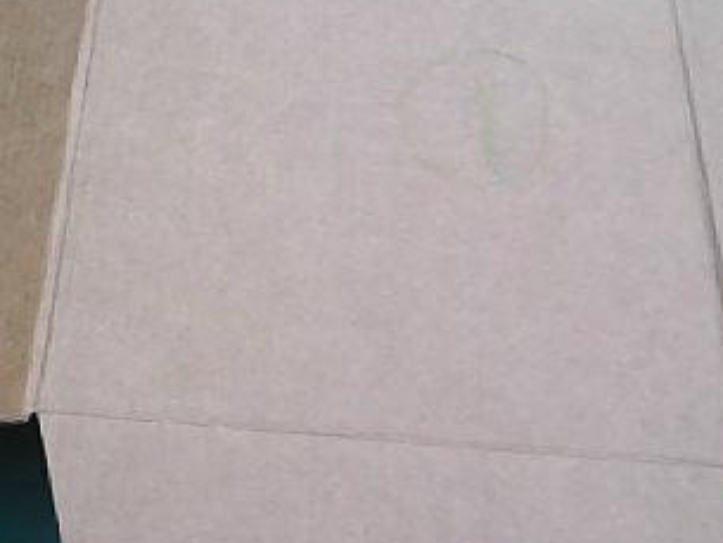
- Give me the depth of the spot at 491,532. (Unit: metres) Format: JSON
- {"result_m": 0.289}
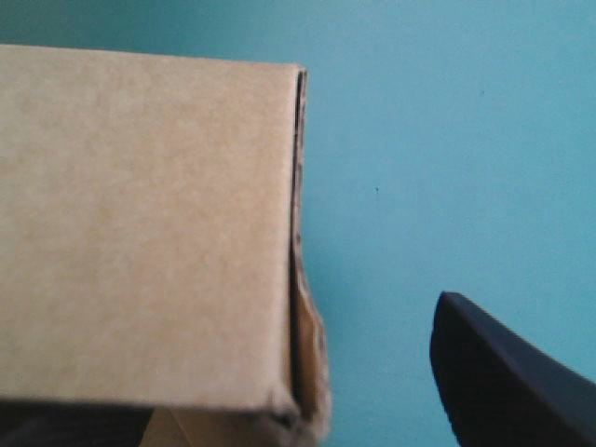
- Give me the depth of the spot at 178,35. (Unit: metres) Format: JSON
- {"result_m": 0.274}
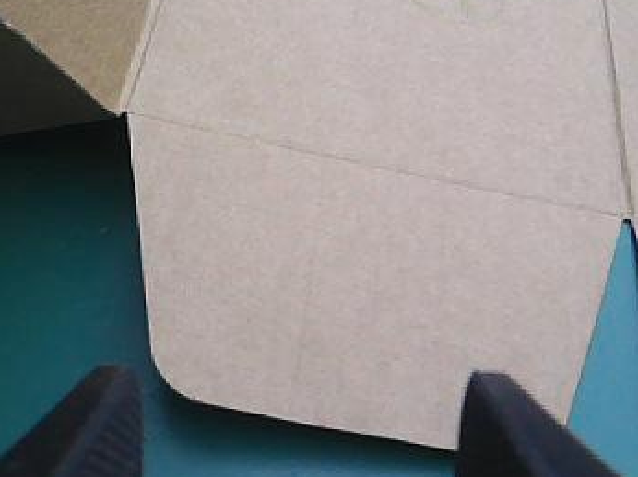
- Give me the depth of the spot at 290,127. (Unit: metres) Format: JSON
- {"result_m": 0.324}
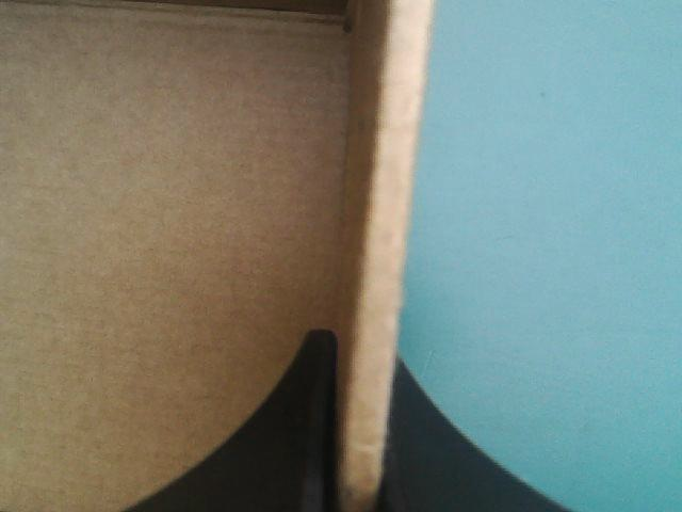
- Give me the depth of the spot at 541,146. (Unit: metres) Format: JSON
- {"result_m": 0.234}
